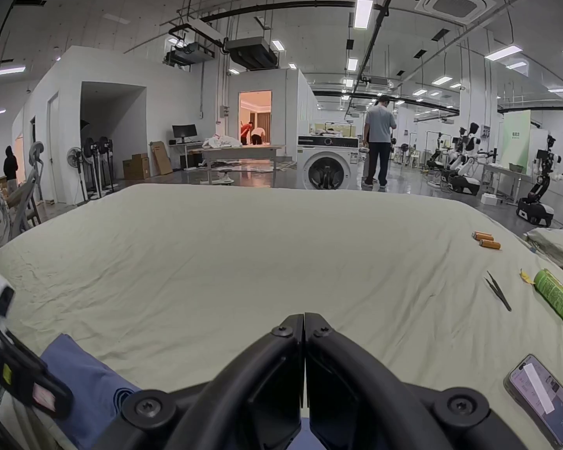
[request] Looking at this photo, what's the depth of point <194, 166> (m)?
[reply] Point <194, 166> sits about 5.92 m away.
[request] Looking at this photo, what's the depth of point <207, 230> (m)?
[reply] Point <207, 230> sits about 0.62 m away.
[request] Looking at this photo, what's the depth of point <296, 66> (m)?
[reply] Point <296, 66> sits about 7.28 m away.
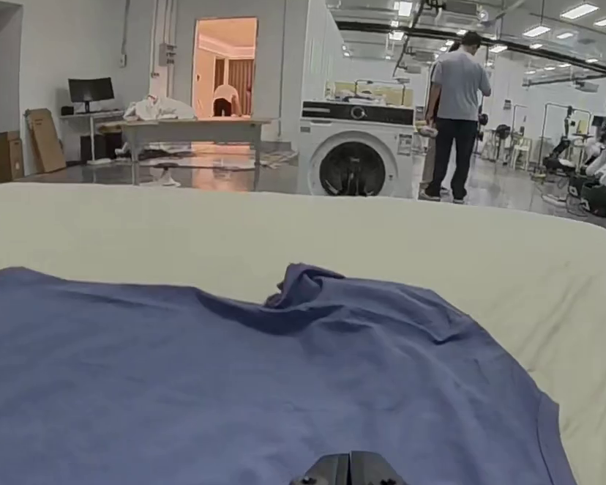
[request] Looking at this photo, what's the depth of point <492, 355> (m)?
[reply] Point <492, 355> sits about 0.37 m away.
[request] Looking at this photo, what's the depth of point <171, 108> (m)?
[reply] Point <171, 108> sits about 2.27 m away.
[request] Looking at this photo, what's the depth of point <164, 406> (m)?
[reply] Point <164, 406> sits about 0.32 m away.
